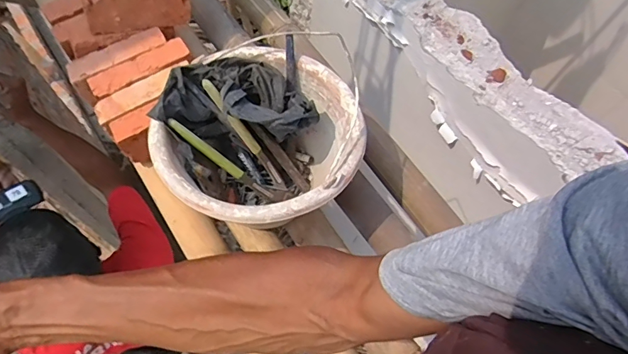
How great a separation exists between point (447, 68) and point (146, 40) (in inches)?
26.07

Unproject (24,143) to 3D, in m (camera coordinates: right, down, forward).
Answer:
(-0.756, -0.089, 1.124)

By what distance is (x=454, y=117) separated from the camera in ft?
3.529

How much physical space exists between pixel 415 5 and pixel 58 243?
0.933m

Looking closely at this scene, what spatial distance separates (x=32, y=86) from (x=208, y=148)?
153.5cm

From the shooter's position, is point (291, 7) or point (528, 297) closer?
point (528, 297)

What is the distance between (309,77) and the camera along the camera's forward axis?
58.7cm

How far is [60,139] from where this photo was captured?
1.031 m

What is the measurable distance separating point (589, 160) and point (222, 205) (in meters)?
0.776

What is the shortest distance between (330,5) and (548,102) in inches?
27.90

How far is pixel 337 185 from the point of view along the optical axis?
494 mm

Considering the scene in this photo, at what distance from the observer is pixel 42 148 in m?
1.185

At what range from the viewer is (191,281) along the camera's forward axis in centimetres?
33.2

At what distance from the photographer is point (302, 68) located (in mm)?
585

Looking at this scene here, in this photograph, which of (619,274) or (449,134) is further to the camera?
(449,134)

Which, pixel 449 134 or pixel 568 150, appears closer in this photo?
pixel 568 150

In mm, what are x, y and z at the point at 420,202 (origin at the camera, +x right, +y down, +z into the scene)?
(161, 38, 654)

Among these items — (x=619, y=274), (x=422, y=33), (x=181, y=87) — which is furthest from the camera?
(x=422, y=33)

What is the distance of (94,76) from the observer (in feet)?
2.178

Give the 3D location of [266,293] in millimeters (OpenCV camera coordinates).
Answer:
(-35, 87, 322)

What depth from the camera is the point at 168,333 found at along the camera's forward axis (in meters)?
0.335

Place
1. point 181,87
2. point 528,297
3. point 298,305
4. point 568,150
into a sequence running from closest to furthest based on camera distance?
point 528,297
point 298,305
point 181,87
point 568,150

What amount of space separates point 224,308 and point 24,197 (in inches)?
28.73
